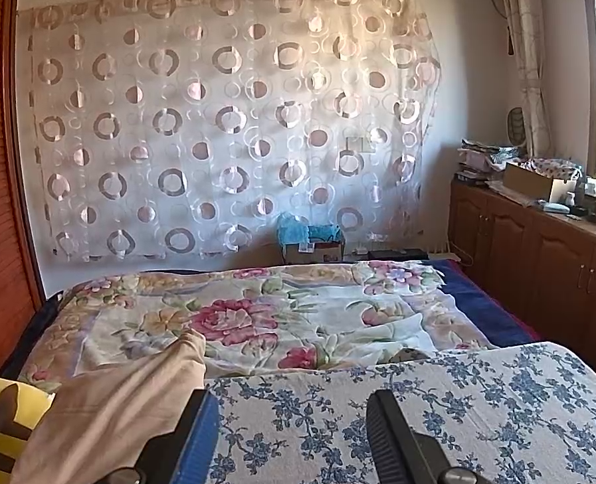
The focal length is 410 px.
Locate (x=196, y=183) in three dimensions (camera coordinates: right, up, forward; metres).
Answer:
(-0.527, 0.313, 2.083)

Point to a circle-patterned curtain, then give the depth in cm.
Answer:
(223, 120), 202.2 cm

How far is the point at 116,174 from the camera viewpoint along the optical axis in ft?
6.503

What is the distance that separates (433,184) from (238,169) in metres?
1.125

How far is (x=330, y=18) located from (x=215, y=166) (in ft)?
3.326

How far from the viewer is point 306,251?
2.049 meters

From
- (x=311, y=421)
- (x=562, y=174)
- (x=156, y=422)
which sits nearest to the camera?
(x=156, y=422)

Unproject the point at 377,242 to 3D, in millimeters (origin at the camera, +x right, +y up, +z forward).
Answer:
(451, 1, 2315)

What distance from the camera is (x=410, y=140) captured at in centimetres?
218.0

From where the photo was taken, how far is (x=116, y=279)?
55.19 inches

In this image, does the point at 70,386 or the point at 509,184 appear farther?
the point at 509,184

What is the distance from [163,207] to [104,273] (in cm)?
50.6

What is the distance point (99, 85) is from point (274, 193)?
1.111 m

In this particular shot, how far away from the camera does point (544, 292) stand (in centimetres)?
158.6

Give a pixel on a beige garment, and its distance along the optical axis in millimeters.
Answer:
[112, 425], 339 millimeters

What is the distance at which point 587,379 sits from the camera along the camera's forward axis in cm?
43.1

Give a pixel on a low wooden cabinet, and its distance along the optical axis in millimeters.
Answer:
(583, 267), 1345 millimeters

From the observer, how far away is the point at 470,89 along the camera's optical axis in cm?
220.6

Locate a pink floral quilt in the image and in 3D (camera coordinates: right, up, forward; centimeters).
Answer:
(256,319), at (-12.4, -23.2, 120.7)

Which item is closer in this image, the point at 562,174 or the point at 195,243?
the point at 562,174

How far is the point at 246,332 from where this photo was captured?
44.65 inches
